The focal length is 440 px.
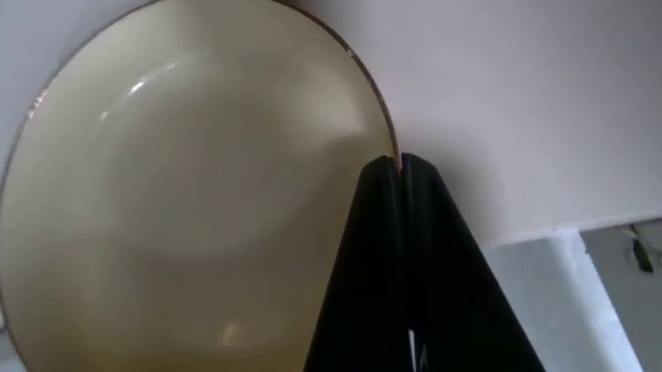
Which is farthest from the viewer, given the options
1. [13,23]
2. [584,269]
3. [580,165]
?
[584,269]

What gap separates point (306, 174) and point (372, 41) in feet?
0.20

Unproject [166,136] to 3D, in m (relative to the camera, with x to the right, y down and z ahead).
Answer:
(-0.069, -0.021, 0.190)

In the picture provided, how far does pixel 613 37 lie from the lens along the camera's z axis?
15.7 centimetres

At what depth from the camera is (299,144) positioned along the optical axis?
0.18 metres

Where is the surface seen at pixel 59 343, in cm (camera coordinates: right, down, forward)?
(-9.9, 5.8, 16.9)

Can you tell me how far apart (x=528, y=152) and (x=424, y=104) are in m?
0.04

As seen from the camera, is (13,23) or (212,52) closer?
(212,52)

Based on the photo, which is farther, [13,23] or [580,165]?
[13,23]

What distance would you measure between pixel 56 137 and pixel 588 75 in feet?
0.68

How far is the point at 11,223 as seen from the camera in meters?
0.17

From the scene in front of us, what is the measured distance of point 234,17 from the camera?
0.17 meters

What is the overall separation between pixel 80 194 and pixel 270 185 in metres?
0.08

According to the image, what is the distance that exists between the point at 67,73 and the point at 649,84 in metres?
0.22

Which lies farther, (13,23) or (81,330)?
(13,23)

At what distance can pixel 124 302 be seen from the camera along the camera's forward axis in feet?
0.60

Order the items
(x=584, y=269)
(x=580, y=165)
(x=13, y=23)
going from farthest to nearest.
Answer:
(x=584, y=269)
(x=13, y=23)
(x=580, y=165)

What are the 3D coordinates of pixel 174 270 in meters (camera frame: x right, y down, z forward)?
(-0.065, 0.035, 0.188)

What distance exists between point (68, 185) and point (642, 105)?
0.736 feet

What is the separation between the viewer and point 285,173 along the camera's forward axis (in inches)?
7.14

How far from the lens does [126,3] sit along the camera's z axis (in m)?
0.21

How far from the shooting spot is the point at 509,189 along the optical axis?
159 mm

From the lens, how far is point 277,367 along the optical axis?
16.5cm
